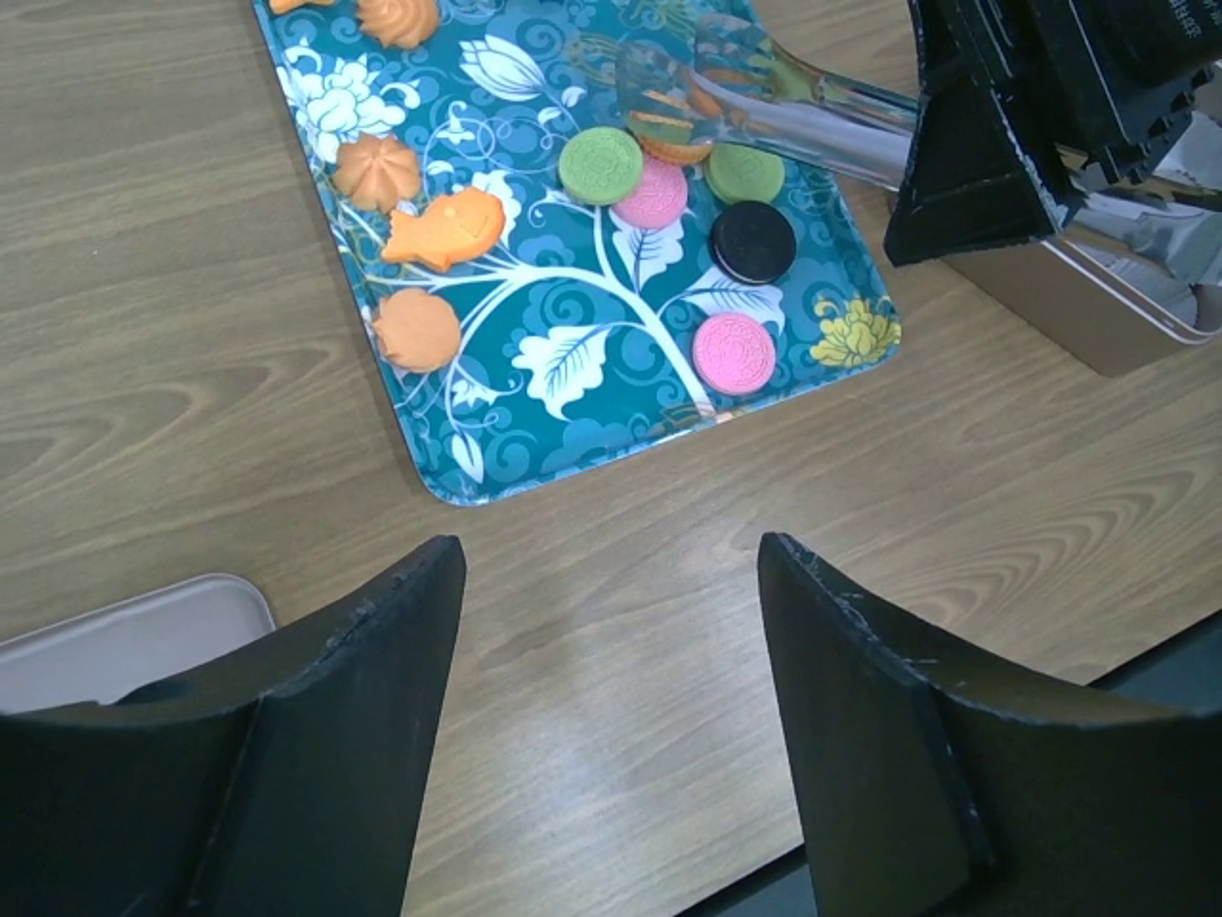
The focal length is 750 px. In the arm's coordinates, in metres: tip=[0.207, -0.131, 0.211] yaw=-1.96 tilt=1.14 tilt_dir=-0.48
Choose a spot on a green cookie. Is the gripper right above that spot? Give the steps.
Green cookie: pixel (600, 161)
Going straight down, the gripper lands at: (530, 612)
Error right in the image ≈ 0.031 m
Error up in the image ≈ 0.227 m
Image right, in the arm's axes = (cos(yaw), sin(yaw)) = (cos(-1.96), sin(-1.96)) = (-0.379, -0.925)
Image up, in the arm's axes = (-sin(yaw), cos(yaw)) = (0.925, -0.379)
Move = error right × image right + error up × image up = 0.031 × (-0.379, -0.925) + 0.227 × (0.925, -0.379) = (0.198, -0.115) m
New position = tip + move = (0.207, -0.131) + (0.198, -0.115) = (0.405, -0.246) m
Length of the move = √(0.198² + (-0.115)²) = 0.229 m
Lined up (within 0.02 m)? 0.229 ≥ 0.02, so no
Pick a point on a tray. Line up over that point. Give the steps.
Tray: pixel (583, 310)
Going straight down, the gripper lands at: (530, 612)
Error right in the image ≈ 0.024 m
Error up in the image ≈ 0.149 m
Image right, in the arm's axes = (cos(yaw), sin(yaw)) = (cos(-1.96), sin(-1.96)) = (-0.379, -0.925)
Image up, in the arm's axes = (-sin(yaw), cos(yaw)) = (0.925, -0.379)
Move = error right × image right + error up × image up = 0.024 × (-0.379, -0.925) + 0.149 × (0.925, -0.379) = (0.129, -0.079) m
New position = tip + move = (0.207, -0.131) + (0.129, -0.079) = (0.336, -0.210) m
Length of the move = √(0.129² + (-0.079)²) = 0.151 m
Lined up before the move (within 0.02 m)? 0.151 ≥ 0.02, so no
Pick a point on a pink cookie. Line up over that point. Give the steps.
Pink cookie: pixel (655, 205)
Going straight down, the gripper lands at: (530, 612)
Error right in the image ≈ 0.062 m
Error up in the image ≈ 0.210 m
Image right, in the arm's axes = (cos(yaw), sin(yaw)) = (cos(-1.96), sin(-1.96)) = (-0.379, -0.925)
Image up, in the arm's axes = (-sin(yaw), cos(yaw)) = (0.925, -0.379)
Move = error right × image right + error up × image up = 0.062 × (-0.379, -0.925) + 0.210 × (0.925, -0.379) = (0.171, -0.137) m
New position = tip + move = (0.207, -0.131) + (0.171, -0.137) = (0.378, -0.268) m
Length of the move = √(0.171² + (-0.137)²) = 0.219 m
Lined up before the move (within 0.02 m)? 0.219 ≥ 0.02, so no
